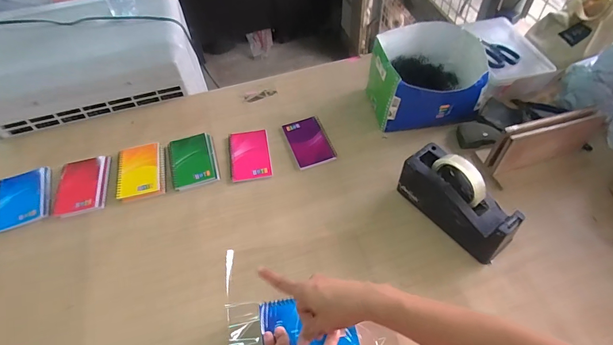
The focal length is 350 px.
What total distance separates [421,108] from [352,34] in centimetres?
200.8

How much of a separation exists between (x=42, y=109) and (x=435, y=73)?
958mm

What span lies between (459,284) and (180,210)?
0.532m

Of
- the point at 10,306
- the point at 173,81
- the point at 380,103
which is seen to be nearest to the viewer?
the point at 10,306

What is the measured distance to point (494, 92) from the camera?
852 millimetres

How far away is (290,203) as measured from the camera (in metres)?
0.690

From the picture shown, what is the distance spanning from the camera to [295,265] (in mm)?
602

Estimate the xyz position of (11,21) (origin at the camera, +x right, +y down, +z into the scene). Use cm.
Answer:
(-78.8, -40.4, 94.5)

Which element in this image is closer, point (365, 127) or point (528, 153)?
point (528, 153)

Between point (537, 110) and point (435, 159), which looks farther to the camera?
point (537, 110)

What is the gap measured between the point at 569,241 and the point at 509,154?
186 mm

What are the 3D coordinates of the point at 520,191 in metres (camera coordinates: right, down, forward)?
(0.413, 0.037, 0.682)

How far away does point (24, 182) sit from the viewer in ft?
2.474

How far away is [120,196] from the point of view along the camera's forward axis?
2.360 ft

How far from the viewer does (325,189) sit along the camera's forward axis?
0.702 m

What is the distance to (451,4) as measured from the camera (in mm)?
1438

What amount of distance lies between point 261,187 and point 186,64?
15.68 inches

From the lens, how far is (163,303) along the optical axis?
580mm

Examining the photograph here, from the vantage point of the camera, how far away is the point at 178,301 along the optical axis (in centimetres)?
58.1

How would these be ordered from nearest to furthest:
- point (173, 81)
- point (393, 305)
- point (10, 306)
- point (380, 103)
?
point (393, 305), point (10, 306), point (380, 103), point (173, 81)

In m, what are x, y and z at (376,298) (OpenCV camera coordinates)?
(0.078, 0.141, 0.395)

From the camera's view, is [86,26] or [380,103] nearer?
[380,103]

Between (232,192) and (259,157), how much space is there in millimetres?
103
